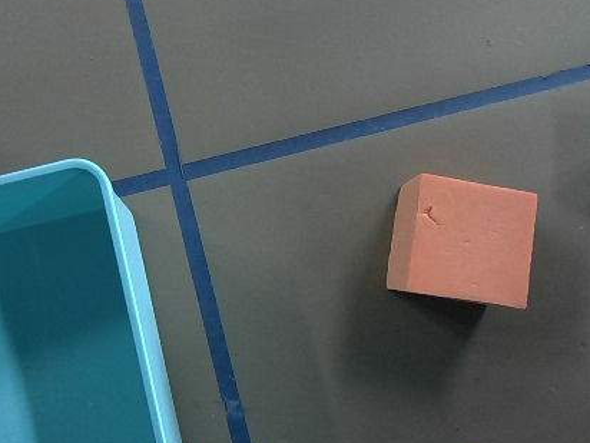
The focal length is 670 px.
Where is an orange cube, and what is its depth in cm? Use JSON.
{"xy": [460, 232], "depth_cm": 34.1}
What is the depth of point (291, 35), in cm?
40.8
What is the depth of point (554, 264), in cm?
40.3
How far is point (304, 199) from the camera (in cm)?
39.4
